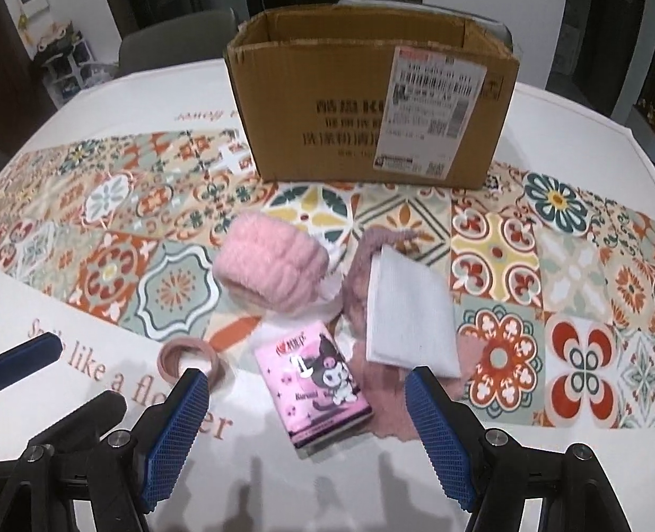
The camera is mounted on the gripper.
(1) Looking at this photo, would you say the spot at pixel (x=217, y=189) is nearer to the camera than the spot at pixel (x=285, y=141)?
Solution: no
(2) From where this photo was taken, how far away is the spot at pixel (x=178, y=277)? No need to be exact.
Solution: 0.27 m
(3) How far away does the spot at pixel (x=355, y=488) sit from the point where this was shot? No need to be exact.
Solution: 0.17 m
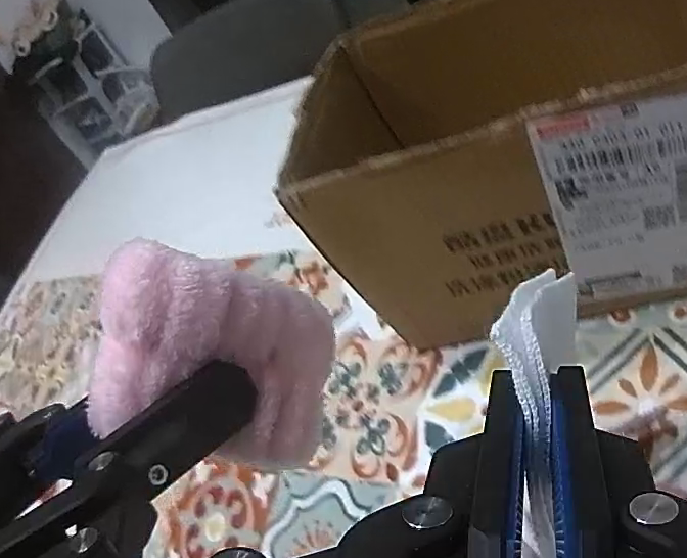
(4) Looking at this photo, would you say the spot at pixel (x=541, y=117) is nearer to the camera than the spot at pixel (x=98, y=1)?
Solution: yes
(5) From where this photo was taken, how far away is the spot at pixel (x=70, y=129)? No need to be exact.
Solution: 2.14 m
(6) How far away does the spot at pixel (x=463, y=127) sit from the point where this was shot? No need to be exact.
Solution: 0.42 m
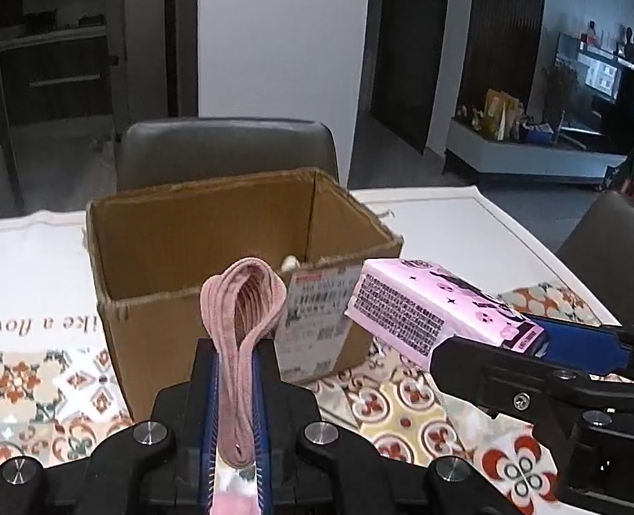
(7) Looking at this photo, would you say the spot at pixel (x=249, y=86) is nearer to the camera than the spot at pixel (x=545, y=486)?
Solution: no
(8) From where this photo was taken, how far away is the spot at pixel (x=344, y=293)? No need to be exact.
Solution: 0.33 m
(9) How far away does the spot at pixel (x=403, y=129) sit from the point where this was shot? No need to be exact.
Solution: 3.24 m
